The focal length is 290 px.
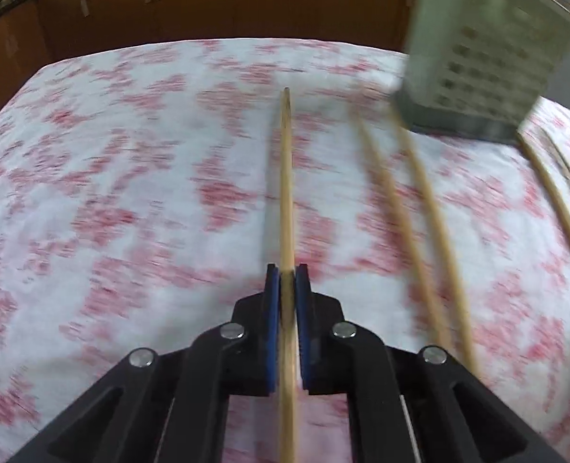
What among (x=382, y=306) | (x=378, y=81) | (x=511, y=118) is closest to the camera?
(x=382, y=306)

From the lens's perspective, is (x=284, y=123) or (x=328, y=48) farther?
(x=328, y=48)

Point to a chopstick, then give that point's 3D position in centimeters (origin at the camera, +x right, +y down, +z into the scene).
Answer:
(286,178), at (0.1, -2.9, 15.9)

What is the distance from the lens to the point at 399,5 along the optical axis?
0.940 m

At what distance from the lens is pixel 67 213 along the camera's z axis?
142 millimetres

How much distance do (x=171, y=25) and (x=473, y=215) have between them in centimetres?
144.6

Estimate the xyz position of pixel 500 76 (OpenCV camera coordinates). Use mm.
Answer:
(157, -107, 146)

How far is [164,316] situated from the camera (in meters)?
0.119

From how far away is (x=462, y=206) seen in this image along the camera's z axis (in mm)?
161

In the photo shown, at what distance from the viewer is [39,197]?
0.146 meters

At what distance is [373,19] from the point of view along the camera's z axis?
1.020 metres

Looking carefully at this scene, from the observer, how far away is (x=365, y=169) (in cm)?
17.2

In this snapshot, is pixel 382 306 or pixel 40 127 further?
pixel 40 127

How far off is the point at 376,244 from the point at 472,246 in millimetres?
62

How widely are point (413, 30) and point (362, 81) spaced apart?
0.240 ft

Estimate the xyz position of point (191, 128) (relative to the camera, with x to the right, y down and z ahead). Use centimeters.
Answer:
(-6.5, -6.9, 18.4)

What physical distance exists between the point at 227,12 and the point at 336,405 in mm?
1403

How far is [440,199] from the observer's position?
0.163m
